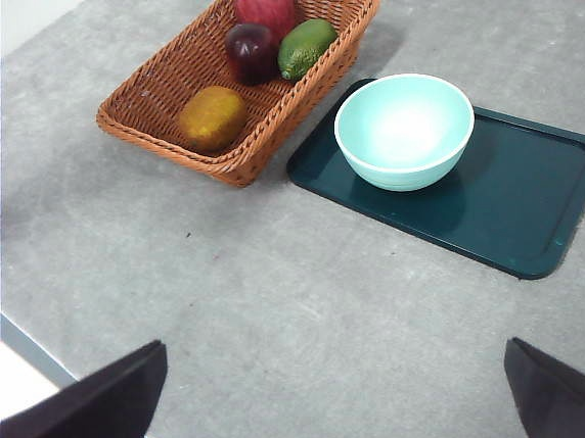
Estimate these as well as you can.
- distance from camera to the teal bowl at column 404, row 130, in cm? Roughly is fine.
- 45 cm.
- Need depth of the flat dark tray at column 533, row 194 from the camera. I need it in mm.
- 404 mm.
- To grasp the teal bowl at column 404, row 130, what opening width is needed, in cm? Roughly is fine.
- 12 cm.
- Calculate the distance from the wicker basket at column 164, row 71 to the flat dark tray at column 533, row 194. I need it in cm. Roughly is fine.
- 40 cm.
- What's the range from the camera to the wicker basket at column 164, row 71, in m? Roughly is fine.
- 0.51 m.
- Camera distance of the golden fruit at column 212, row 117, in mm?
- 450 mm.
